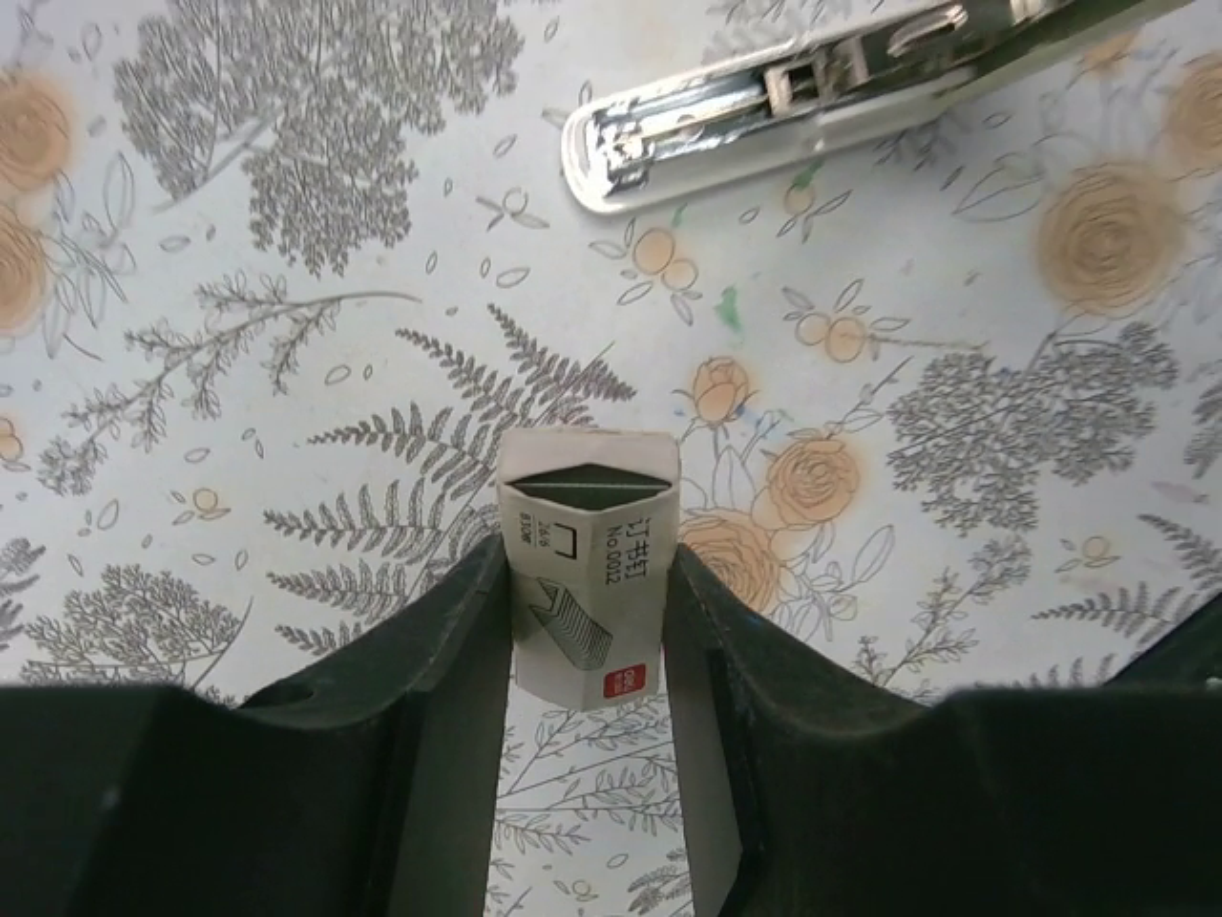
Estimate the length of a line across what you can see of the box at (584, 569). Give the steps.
Physical span ≈ 2.6 cm
Endpoints: (512, 569), (667, 569)
Apparent span = 667 − 512 = 155 px
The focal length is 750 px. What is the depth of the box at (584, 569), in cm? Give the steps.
Distance = focal length × physical span / apparent span = 750 × 2.6 / 155 = 12.6 cm
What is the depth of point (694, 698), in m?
0.072
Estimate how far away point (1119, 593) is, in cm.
23.0
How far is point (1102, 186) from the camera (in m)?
0.206
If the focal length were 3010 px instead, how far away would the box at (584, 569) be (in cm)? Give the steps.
Distance = focal length × physical span / apparent span = 3010 × 2.6 / 155 = 50.5 cm
